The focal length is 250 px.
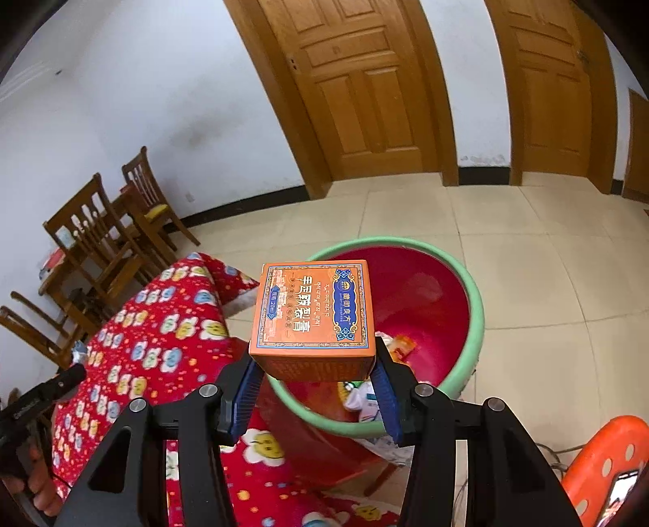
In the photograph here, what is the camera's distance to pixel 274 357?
88mm

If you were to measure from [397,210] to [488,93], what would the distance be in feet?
2.883

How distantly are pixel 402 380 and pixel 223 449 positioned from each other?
17.9 cm

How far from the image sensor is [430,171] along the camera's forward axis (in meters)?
1.451

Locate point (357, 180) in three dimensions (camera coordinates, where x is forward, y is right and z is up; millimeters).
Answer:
(1664, 273, 687)

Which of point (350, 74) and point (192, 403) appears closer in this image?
point (192, 403)

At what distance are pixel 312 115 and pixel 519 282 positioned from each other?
1.520 meters

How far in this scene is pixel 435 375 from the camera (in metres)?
0.380

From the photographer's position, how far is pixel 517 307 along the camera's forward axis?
0.675 m

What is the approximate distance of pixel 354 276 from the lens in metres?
0.102

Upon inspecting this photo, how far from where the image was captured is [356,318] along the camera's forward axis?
9.1cm

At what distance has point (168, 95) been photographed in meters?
1.207

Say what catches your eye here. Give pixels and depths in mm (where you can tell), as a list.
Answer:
- tiled floor (539, 283)
- bin (472, 312): 192 mm
- tabletop (154, 345): 293 mm
- orange box (312, 310): 95 mm

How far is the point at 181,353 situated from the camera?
10.32 inches

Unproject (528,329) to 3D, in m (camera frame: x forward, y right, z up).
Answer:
(0.605, 0.695, -0.173)

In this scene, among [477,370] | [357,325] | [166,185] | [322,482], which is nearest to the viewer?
[357,325]

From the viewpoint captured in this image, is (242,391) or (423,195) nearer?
(242,391)
